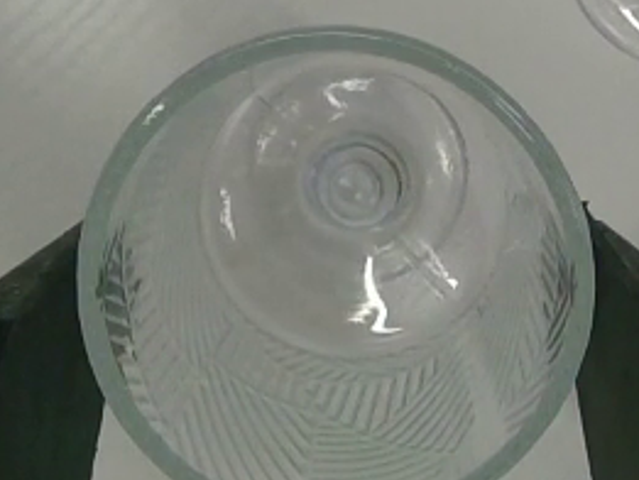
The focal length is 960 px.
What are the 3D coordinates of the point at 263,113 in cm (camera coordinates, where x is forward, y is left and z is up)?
(14.0, 0.8, 1.9)

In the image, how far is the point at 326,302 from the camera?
0.495 ft

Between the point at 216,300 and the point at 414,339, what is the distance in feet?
0.100

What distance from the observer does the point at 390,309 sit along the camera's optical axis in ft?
0.494

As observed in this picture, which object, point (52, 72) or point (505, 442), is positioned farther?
point (52, 72)

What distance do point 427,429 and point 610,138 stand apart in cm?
16.8

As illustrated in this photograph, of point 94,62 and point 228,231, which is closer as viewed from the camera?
point 228,231

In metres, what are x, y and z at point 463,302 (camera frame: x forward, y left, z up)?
(0.147, -0.022, -0.009)

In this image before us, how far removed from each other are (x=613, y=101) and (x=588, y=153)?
17mm

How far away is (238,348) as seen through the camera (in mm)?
145

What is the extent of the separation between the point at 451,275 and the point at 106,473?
0.161 m

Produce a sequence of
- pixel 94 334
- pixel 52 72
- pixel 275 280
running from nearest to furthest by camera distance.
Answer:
1. pixel 94 334
2. pixel 275 280
3. pixel 52 72

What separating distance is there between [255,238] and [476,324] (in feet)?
0.116

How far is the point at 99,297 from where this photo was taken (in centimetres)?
12.8

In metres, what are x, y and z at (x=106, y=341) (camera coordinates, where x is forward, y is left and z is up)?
(0.128, 0.027, -0.013)

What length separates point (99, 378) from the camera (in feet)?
0.415

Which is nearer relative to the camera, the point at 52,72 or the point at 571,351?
the point at 571,351

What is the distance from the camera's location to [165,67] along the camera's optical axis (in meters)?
0.268

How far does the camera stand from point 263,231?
0.483ft

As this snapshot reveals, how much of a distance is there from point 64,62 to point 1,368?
177mm

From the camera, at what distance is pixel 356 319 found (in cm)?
15.1

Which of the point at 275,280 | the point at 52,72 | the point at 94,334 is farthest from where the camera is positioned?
the point at 52,72

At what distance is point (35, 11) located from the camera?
0.867 feet
